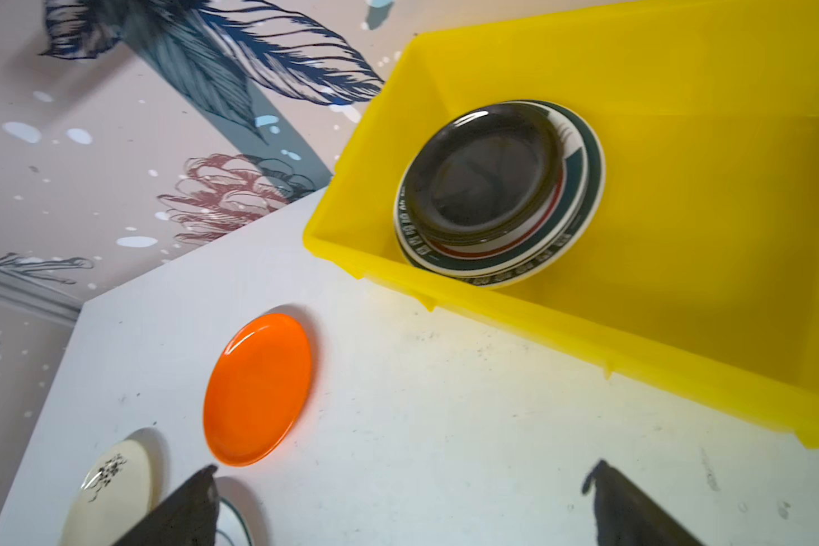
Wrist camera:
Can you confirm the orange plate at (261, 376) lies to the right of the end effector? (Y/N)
N
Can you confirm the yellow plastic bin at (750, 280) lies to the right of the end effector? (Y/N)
Y
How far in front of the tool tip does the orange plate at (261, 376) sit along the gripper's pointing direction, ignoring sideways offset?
around 267 millimetres
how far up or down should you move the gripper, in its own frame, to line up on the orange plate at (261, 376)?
down by 199 millimetres
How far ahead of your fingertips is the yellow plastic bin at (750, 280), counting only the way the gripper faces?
around 160 millimetres
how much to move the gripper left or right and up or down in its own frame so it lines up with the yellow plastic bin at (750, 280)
right by 226 millimetres, down by 28 millimetres
